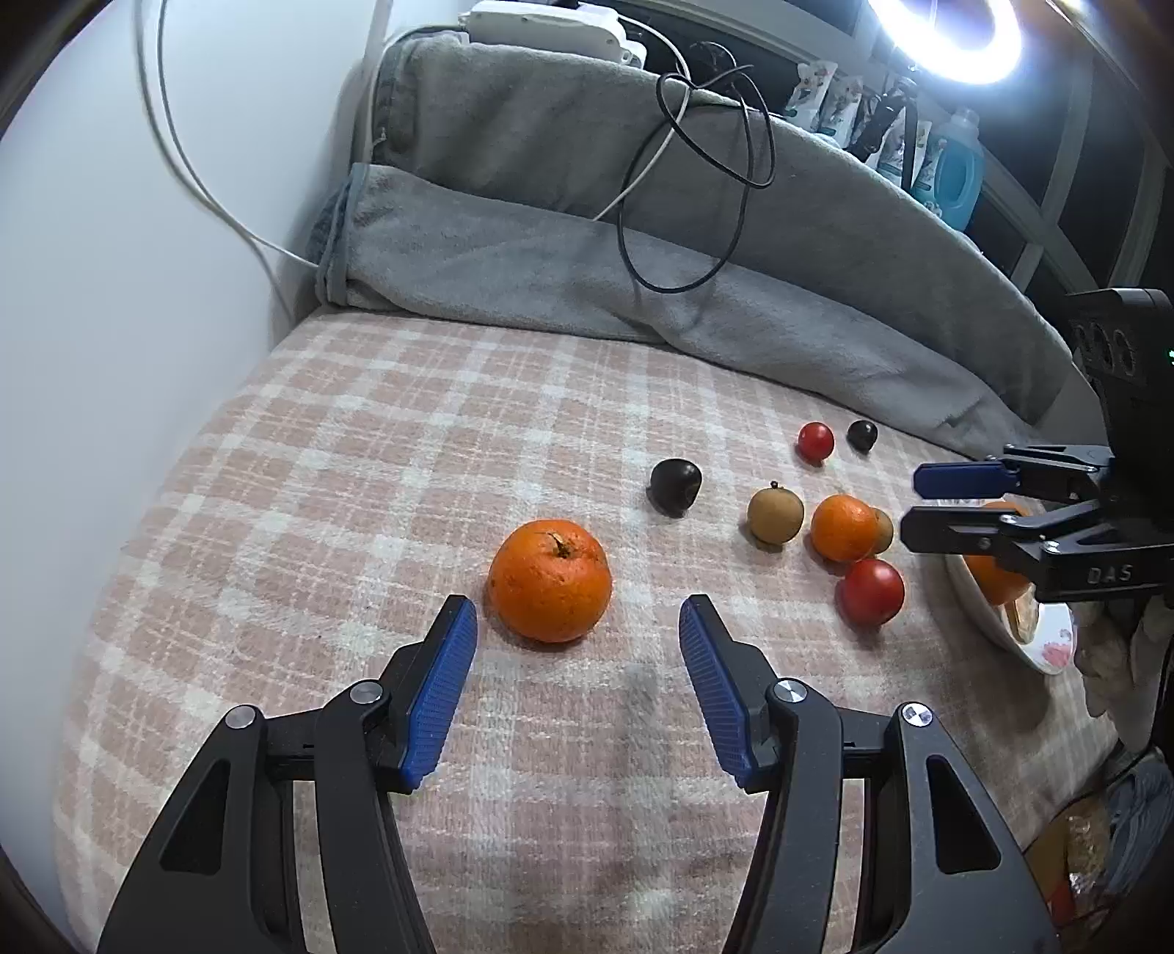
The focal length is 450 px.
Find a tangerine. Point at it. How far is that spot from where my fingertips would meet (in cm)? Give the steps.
Where the fingertips would meet: pixel (576, 603), depth ≈ 13.1 cm
Tangerine: pixel (548, 584), depth ≈ 13.1 cm
Forward = object depth - fingertip depth = 13.1 - 13.1 = 0.0 cm
Right of the fingertips ≈ -0.8 cm
Down from the fingertips ≈ -0.6 cm
Straight-line distance = √(forward² + right² + down²) = √(0.0² + (-0.8)² + (-0.6)²) = 1.0 cm
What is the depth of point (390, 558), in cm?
15.3
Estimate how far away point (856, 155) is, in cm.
33.6
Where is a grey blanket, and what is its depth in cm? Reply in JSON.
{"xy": [850, 296], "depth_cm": 31.8}
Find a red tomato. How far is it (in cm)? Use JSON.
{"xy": [870, 591], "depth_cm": 16.9}
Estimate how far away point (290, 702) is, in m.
0.11
